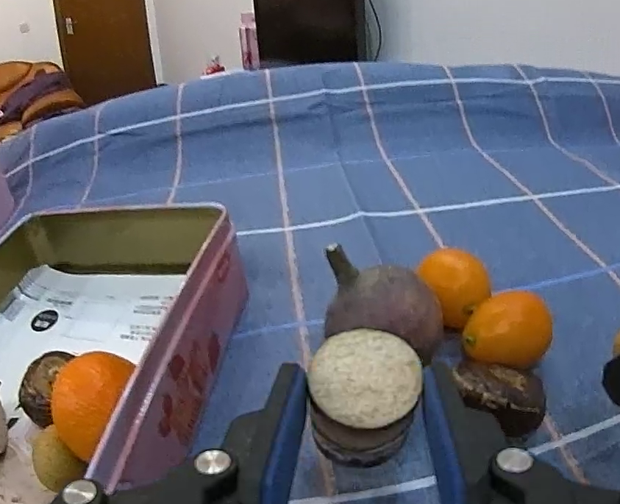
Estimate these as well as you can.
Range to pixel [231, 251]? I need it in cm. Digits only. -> 21.8
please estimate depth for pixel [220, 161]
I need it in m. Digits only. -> 0.385
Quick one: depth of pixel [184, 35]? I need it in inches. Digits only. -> 130.9
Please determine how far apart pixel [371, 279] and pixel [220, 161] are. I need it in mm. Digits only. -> 255
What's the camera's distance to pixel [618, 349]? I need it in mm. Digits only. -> 118
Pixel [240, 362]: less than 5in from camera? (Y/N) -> N.
